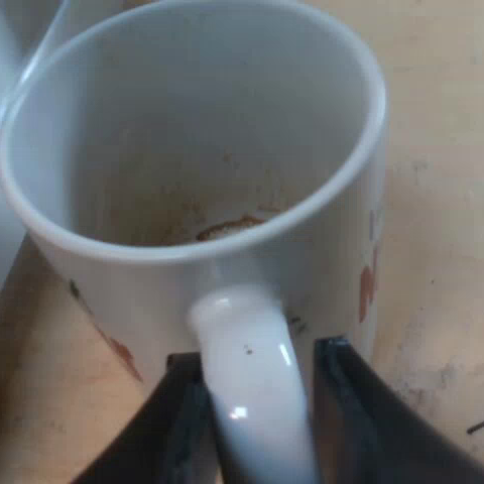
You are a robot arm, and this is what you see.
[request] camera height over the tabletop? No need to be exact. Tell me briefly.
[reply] The camera is 18 centimetres above the tabletop.
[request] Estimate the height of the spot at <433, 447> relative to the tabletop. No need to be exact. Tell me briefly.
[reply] Relative to the tabletop, the height of the spot at <433, 447> is 10 centimetres.
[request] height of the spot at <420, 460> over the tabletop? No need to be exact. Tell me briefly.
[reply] Relative to the tabletop, the height of the spot at <420, 460> is 11 centimetres.
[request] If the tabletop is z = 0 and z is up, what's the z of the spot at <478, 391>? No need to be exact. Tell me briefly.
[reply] The spot at <478, 391> is 0 centimetres above the tabletop.
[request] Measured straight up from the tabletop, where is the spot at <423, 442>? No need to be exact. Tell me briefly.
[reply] The spot at <423, 442> is 10 centimetres above the tabletop.
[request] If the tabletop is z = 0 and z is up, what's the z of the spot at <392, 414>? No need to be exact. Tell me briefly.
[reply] Measured up from the tabletop, the spot at <392, 414> is at 10 centimetres.
